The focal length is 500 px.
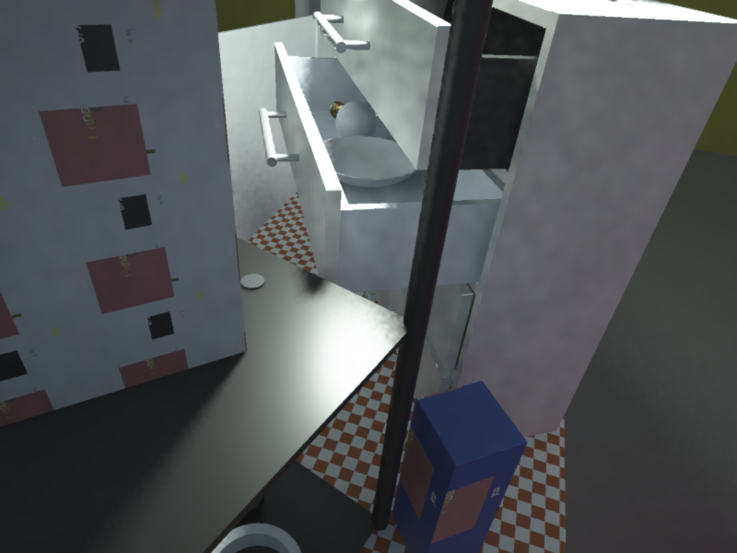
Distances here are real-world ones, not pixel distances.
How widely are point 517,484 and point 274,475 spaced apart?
411 mm

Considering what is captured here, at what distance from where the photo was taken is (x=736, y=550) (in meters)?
1.17

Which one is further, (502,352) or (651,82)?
(502,352)

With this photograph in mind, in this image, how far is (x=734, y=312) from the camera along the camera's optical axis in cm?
193.3

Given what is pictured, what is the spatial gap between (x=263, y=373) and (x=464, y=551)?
0.32 metres

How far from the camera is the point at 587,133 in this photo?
0.38 meters

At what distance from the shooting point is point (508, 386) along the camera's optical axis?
0.56 metres

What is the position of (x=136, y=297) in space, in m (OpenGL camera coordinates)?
(-0.122, -0.011, -0.262)

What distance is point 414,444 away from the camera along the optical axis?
0.44 metres

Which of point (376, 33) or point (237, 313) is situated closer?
point (237, 313)

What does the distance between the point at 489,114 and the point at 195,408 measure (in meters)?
0.29

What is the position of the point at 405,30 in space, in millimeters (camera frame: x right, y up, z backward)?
(29, 191, -386)

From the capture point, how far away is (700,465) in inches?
53.24

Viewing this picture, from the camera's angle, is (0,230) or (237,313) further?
(237,313)

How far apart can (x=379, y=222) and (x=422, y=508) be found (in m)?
0.26

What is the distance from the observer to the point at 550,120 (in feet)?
1.21

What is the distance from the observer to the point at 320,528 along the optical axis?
0.51 meters
